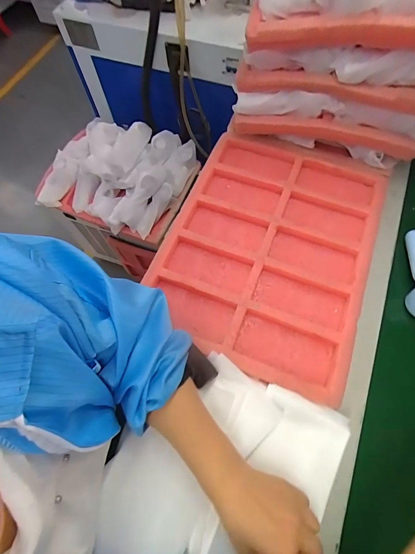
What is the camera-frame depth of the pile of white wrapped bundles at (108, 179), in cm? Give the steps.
Opposite edges: (58, 150), (176, 198)
Actual size across the view ~ 38.8 cm
Size in pixels = sqrt((176 - 58)**2 + (198 - 150)**2) = 127 px
Focal length ~ 290 px
Distance from the camera = focal length * actual size / size in pixels = 290 * 38.8 / 127 = 88.6 cm
